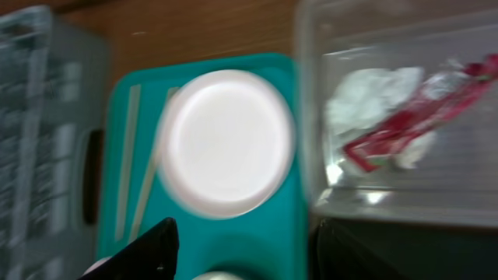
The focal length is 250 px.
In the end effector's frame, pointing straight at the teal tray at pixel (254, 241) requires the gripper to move down.
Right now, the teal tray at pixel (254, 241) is 9.2 inches from the gripper tips.
